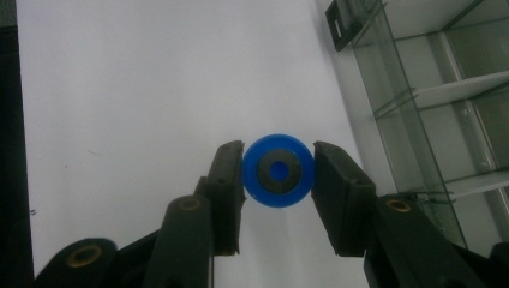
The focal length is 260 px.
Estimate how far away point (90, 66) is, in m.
0.16
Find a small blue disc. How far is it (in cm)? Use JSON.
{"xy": [277, 142], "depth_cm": 8.9}
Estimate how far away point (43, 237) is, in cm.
14.1
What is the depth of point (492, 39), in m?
0.14
